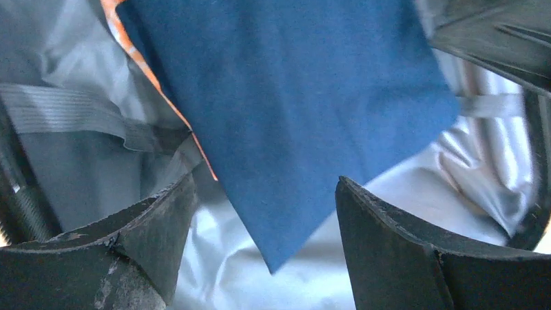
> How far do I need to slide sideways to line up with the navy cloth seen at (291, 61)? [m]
Right: 0.018 metres
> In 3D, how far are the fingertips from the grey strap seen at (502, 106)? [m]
Approx. 0.286 metres
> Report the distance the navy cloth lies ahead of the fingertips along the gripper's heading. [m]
Approx. 0.099 metres
